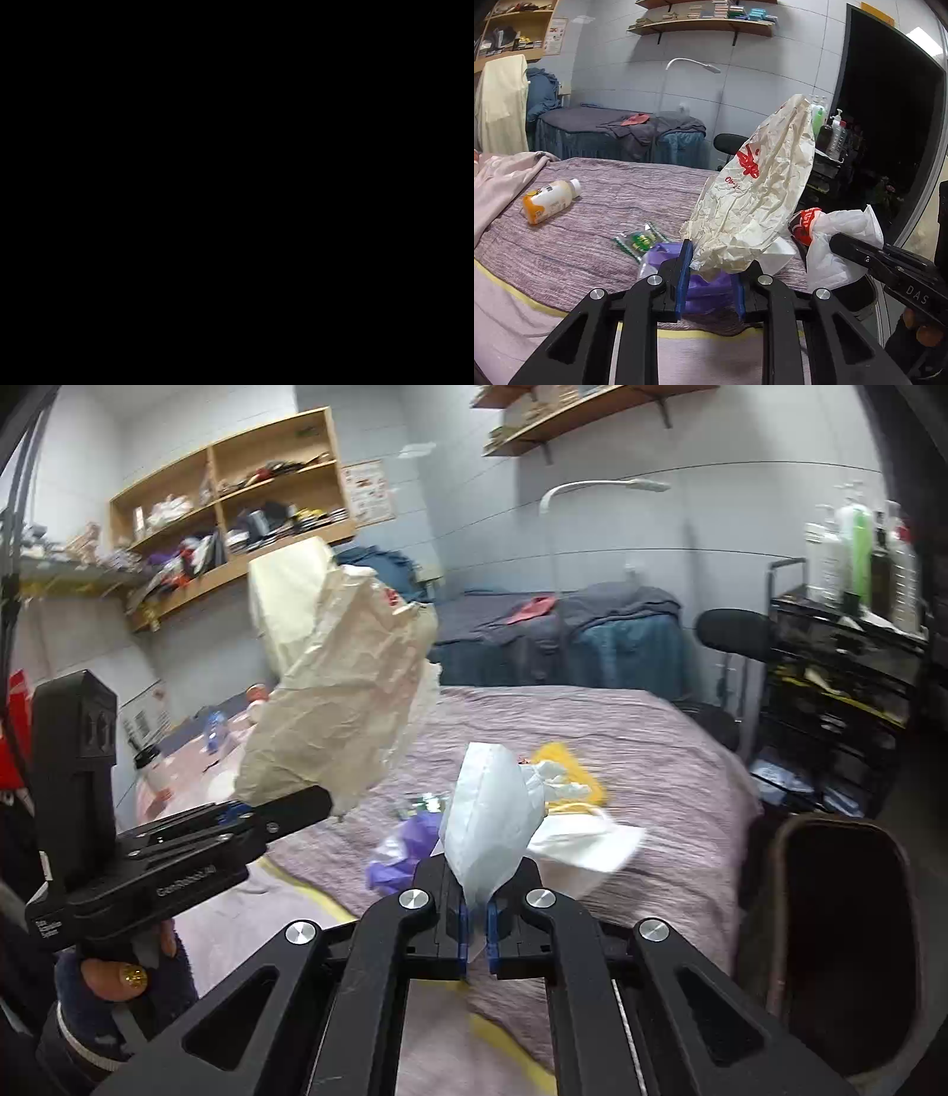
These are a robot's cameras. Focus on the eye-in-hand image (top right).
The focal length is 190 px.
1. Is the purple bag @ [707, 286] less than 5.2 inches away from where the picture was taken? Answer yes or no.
No.
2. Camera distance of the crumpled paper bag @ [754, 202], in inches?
3.6 inches.
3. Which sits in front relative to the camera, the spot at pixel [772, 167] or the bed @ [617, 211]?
The spot at pixel [772, 167].
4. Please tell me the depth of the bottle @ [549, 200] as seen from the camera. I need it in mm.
271 millimeters.
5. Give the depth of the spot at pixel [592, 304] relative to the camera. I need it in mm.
56 millimeters.
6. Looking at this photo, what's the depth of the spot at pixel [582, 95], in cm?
183.5 centimeters.
